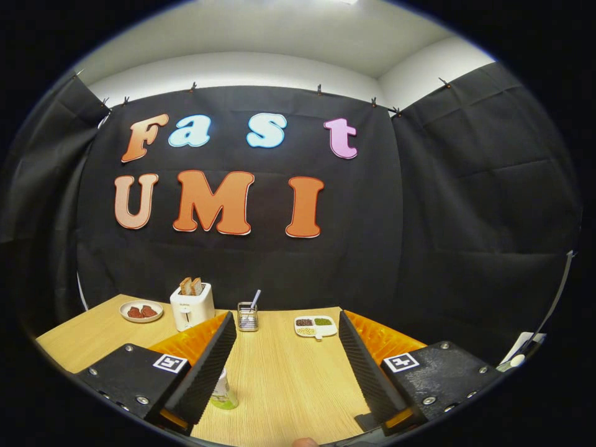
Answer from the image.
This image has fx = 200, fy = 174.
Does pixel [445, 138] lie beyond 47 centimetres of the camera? yes
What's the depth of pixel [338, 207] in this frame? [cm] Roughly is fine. 89 centimetres
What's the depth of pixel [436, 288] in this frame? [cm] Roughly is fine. 70 centimetres
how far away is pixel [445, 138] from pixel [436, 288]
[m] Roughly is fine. 0.80 metres
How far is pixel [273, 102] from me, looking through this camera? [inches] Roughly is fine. 37 inches
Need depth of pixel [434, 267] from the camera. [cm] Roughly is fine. 74 centimetres
